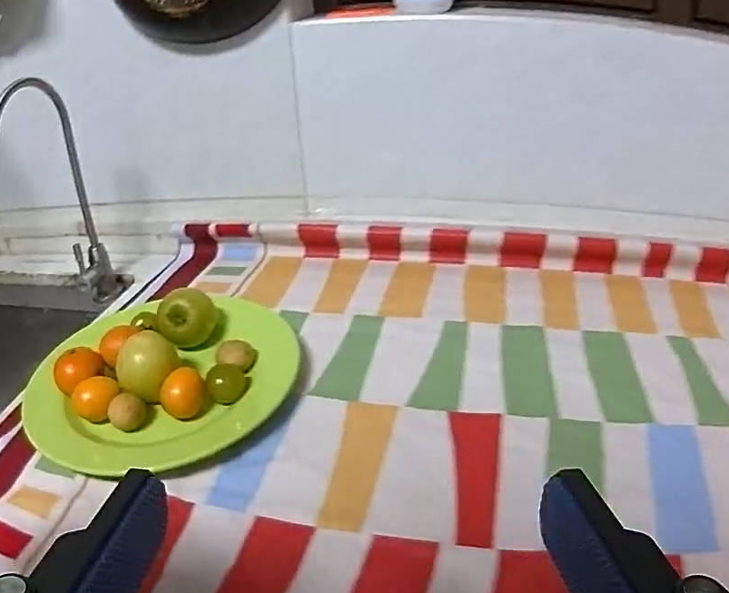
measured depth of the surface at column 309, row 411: 0.379 meters
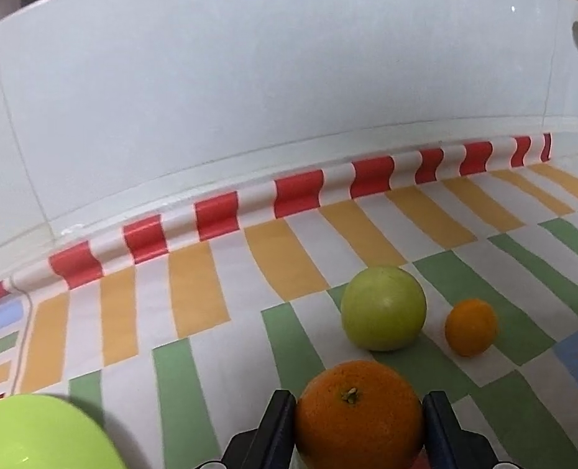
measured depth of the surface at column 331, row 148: 0.356 meters
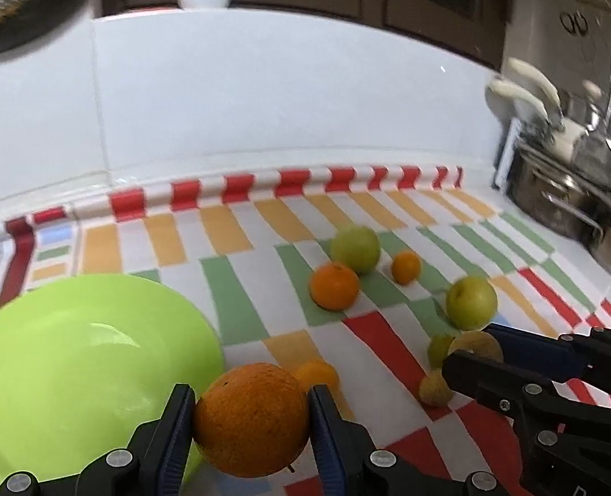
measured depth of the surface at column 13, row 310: 0.211 meters
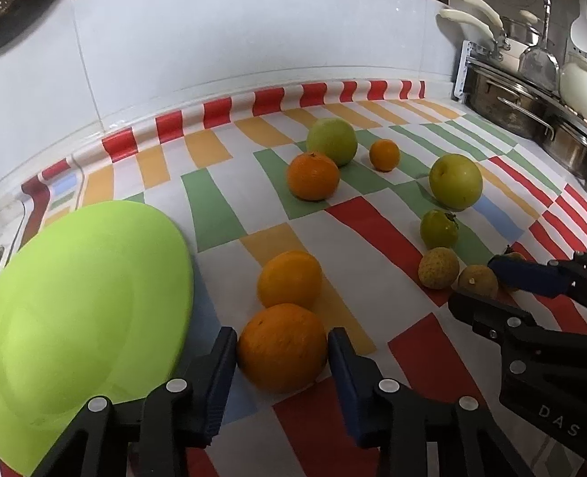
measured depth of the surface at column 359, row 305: 0.152 meters
